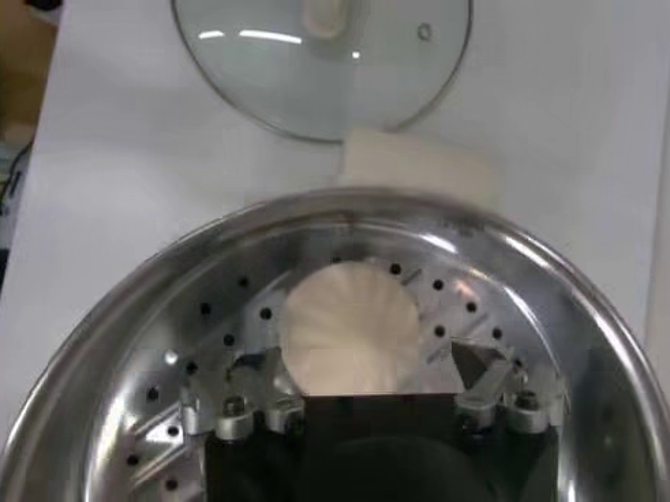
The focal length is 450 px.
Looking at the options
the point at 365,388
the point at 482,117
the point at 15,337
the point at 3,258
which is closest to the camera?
the point at 365,388

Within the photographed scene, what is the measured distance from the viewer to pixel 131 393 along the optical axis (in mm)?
240

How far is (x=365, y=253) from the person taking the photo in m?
0.259

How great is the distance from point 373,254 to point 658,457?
173mm

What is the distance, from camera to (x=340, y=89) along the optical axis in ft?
1.386

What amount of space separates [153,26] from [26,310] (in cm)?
27.1

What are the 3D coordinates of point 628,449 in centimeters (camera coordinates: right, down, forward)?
(14.8, 10.0, 21.6)

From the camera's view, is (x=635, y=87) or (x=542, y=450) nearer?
(x=542, y=450)

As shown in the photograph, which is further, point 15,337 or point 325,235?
point 15,337

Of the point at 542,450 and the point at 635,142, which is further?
the point at 635,142

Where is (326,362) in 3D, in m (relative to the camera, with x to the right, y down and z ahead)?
(-0.004, 0.059, 0.239)

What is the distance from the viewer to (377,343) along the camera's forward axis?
0.240m

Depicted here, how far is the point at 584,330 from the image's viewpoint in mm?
215

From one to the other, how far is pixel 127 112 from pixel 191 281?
23.9cm

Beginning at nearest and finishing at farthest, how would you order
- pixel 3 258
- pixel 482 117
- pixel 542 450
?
pixel 542 450
pixel 482 117
pixel 3 258

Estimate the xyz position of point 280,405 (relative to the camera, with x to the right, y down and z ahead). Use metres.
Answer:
(-0.019, 0.054, 0.156)

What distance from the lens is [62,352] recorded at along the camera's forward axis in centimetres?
17.5

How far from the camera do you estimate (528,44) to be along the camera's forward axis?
449 mm

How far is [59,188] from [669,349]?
59.2cm

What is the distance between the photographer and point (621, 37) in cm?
46.0

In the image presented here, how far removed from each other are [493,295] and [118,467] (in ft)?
0.746

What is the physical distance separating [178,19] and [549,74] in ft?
1.190

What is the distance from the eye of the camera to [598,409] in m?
0.231
